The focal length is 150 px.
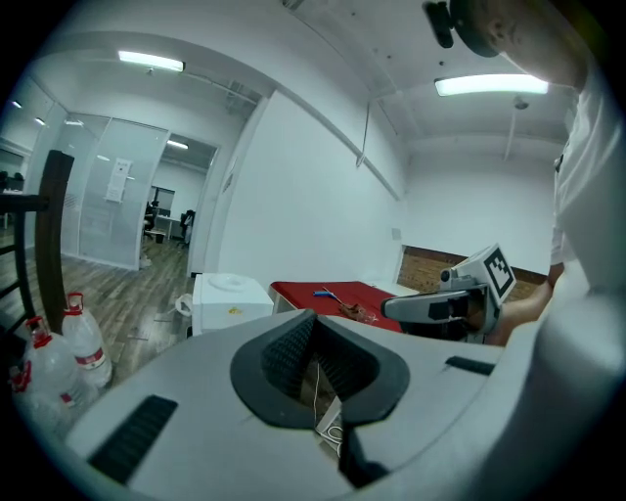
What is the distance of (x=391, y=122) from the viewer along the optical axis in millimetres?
1746

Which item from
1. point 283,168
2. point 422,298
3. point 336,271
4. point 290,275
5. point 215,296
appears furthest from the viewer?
point 336,271

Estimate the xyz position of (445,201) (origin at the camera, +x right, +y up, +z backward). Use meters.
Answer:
(2.084, 0.758, -1.831)

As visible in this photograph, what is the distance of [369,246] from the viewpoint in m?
1.80

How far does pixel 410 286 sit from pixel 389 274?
0.41 m

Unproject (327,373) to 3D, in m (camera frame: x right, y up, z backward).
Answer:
(0.009, -0.089, -0.087)

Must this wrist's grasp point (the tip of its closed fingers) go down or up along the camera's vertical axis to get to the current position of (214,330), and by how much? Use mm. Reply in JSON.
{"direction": "down", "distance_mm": 228}

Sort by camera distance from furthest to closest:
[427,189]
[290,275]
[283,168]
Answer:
1. [427,189]
2. [290,275]
3. [283,168]

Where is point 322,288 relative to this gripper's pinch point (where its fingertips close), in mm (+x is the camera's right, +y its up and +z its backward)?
(56, -264, -1050)

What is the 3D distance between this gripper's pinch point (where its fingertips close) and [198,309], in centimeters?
47.6

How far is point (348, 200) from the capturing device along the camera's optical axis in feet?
4.63

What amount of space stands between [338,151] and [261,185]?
0.85 m

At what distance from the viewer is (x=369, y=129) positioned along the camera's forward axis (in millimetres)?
1442

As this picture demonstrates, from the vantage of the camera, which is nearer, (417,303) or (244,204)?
(417,303)

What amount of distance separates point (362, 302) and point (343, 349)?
1108 millimetres

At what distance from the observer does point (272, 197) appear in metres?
0.92

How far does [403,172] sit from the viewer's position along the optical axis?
219.1cm

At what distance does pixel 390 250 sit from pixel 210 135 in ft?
12.03

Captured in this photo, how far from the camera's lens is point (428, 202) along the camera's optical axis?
2031mm

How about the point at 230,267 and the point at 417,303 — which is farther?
the point at 230,267

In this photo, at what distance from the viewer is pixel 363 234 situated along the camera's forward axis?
1677mm

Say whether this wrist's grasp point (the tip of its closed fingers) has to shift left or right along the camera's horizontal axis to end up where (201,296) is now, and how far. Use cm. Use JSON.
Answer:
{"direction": "left", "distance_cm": 38.0}

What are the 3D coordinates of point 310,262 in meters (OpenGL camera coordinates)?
(-0.032, -0.118, -1.228)

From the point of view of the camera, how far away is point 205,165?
12.744 ft

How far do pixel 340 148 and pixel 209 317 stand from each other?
1565mm

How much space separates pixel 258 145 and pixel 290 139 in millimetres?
252
